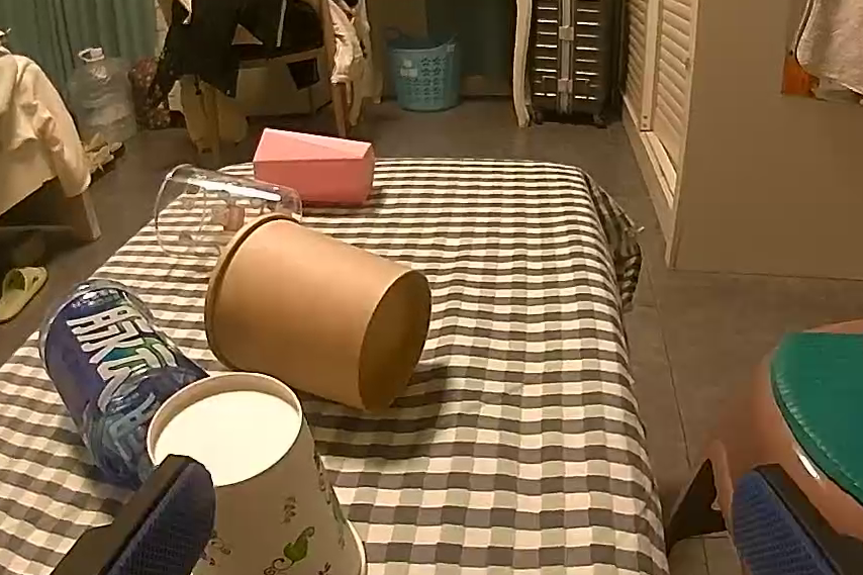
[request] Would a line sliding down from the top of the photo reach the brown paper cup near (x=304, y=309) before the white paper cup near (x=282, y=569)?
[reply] Yes.
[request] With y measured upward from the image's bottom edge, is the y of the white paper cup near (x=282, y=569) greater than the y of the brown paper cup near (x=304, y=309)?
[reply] No.
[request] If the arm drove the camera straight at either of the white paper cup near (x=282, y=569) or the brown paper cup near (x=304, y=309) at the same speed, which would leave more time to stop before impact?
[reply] The brown paper cup.
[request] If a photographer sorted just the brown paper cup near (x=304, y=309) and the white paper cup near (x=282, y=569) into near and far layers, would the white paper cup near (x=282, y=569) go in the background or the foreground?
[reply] The foreground.
